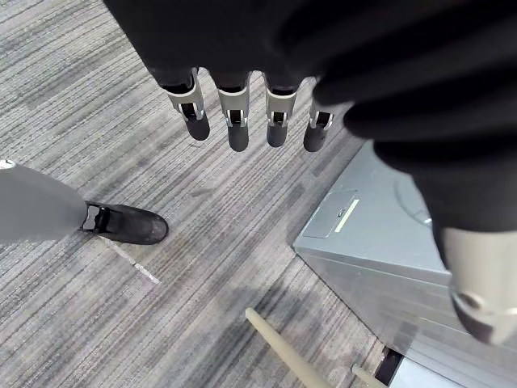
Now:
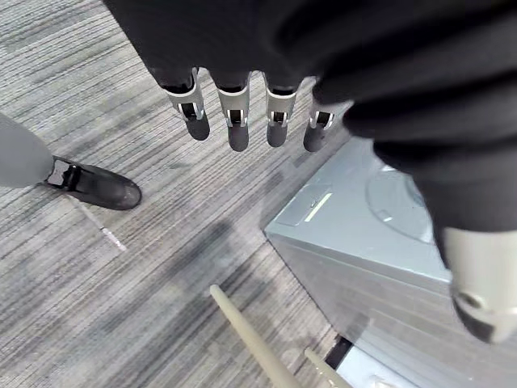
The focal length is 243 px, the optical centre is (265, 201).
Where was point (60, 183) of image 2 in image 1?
[92, 227]
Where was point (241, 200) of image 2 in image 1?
[264, 217]
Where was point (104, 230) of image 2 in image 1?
[137, 266]
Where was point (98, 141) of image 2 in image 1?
[122, 180]
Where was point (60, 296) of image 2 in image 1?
[101, 336]
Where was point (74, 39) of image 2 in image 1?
[90, 87]
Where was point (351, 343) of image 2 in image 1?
[401, 355]
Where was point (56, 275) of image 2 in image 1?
[95, 316]
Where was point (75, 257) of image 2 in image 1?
[112, 296]
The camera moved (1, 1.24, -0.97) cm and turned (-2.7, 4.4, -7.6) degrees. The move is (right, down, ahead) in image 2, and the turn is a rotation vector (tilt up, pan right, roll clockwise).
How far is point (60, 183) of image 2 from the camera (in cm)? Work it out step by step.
Match in image 1: (92, 227)
Lens distortion: small
Without the rotation = (92, 227) rotated by (2.7, -4.4, 7.6) degrees = (61, 191)
Disparity in y = 191 − 183 = 8 px, too small to triangulate
Depth by eye ≈ 40.3 cm
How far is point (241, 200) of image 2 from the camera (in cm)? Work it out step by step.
Match in image 1: (264, 217)
Lens distortion: small
Without the rotation = (264, 217) rotated by (2.7, -4.4, 7.6) degrees = (244, 204)
Disparity in y = 204 − 200 = 4 px, too small to triangulate
Depth by eye ≈ 60.8 cm
